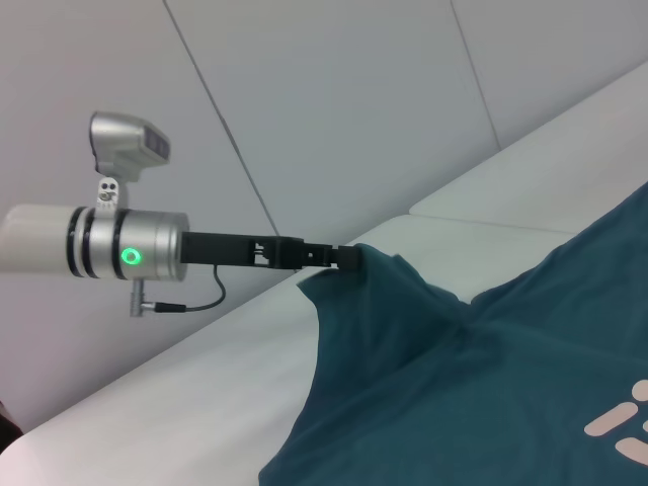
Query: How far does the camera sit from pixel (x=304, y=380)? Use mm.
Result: Approximately 556 millimeters.
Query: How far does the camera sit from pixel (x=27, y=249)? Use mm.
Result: Approximately 421 millimeters.
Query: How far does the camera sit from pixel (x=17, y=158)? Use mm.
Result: Approximately 712 millimeters.
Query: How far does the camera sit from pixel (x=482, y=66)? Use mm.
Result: Approximately 935 millimeters.
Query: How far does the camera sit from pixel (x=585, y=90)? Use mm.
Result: Approximately 1019 millimeters.
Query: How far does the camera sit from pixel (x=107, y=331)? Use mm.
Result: Approximately 791 millimeters.
